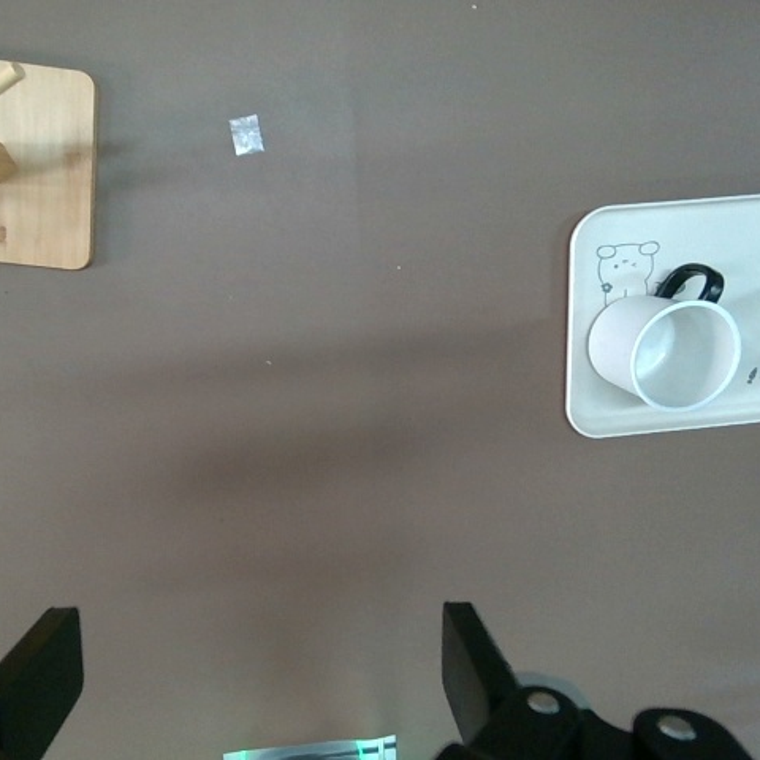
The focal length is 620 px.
Need the left-right offset of the tiny pale scrap located at <247, 138> wrt the fingertips. Reply in plain English.
Estimate: 3.8 centimetres to the left.
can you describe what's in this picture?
a gripper's black jaws reach in over a grey-brown surface with a mug on a pale tray at the right, part of a wooden board at the left, a small shiny scrap near the top and a partly visible shiny item at the bottom edge.
Would a 20 centimetres advance of the TCP along its approach vector fall short of the tiny pale scrap located at <247, 138>? Return a boolean.
True
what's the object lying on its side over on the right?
a white mug with a black handle
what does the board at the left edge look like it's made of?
light wood
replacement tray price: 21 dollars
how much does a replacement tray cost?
21 dollars
